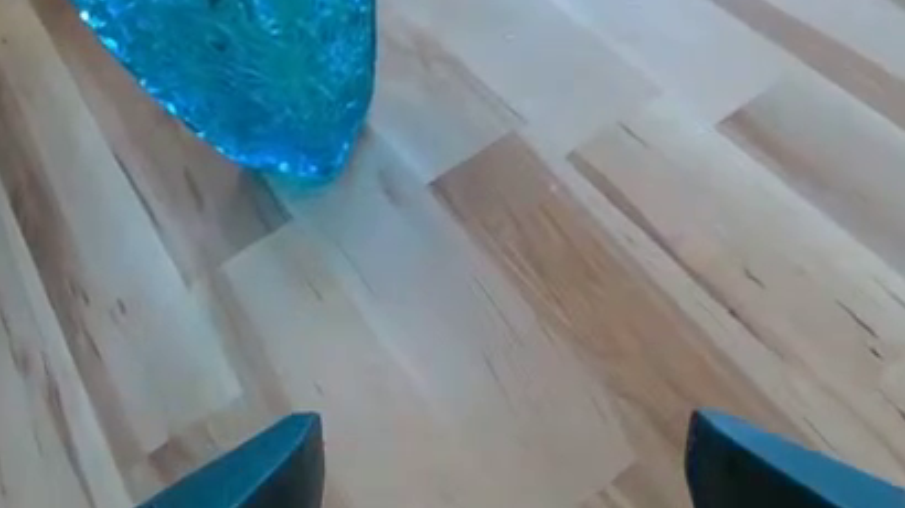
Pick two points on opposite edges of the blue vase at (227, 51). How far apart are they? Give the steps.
True span ≈ 8.2 cm
Edges: (111, 51), (376, 51)
Span in the image = 376 - 111 = 265 px
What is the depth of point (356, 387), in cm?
21.9
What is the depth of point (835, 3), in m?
0.26
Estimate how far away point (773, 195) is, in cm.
22.8
